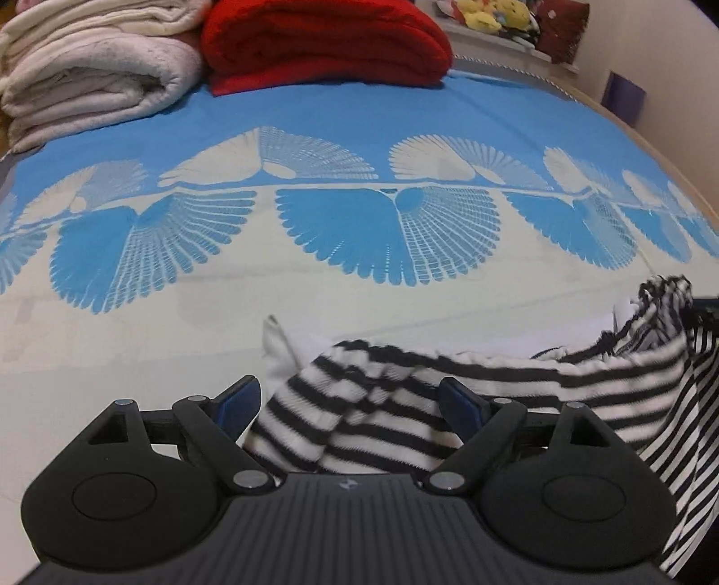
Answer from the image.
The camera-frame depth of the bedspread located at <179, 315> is 23.6 centimetres.
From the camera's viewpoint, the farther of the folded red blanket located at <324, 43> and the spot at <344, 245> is the folded red blanket located at <324, 43>.
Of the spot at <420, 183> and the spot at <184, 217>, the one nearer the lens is the spot at <184, 217>.
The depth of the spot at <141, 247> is 27.7 centimetres.
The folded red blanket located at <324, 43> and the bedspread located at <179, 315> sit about 61.9 centimetres from each other.
